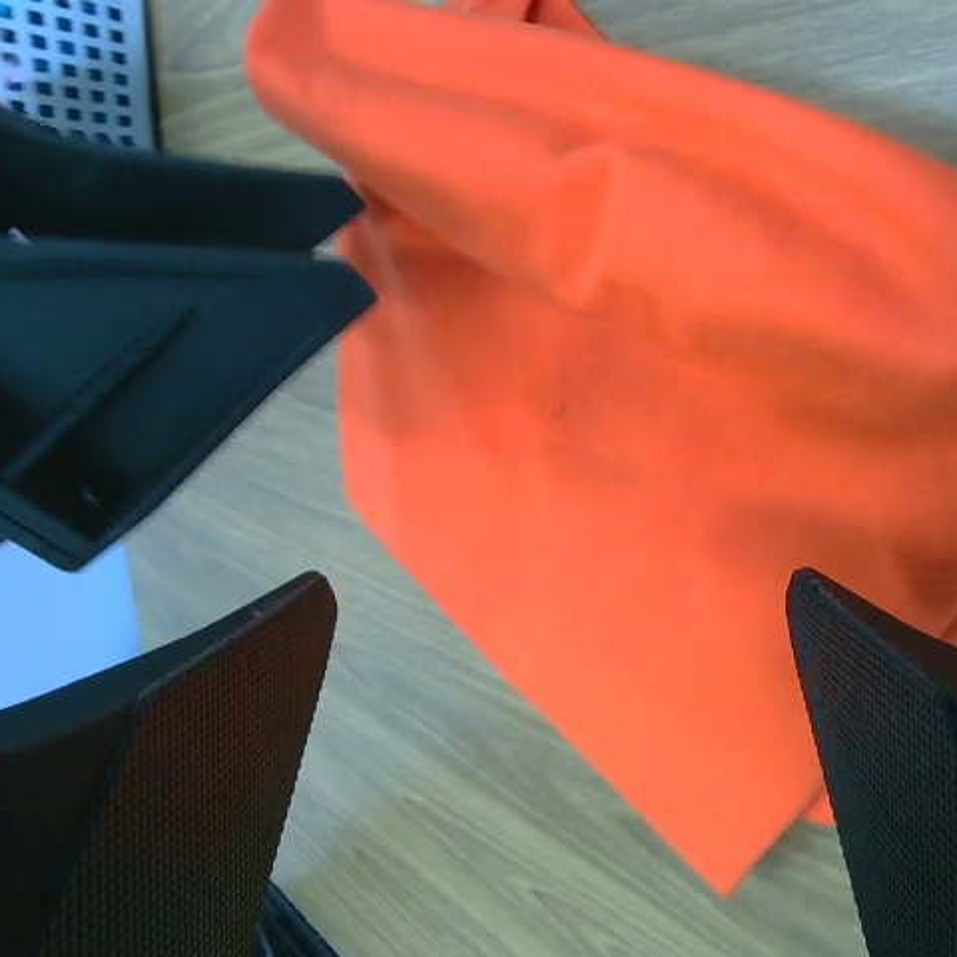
<question>How far apart are the fingertips and the orange cloth at (637,479), in metres?</question>
<answer>0.080</answer>
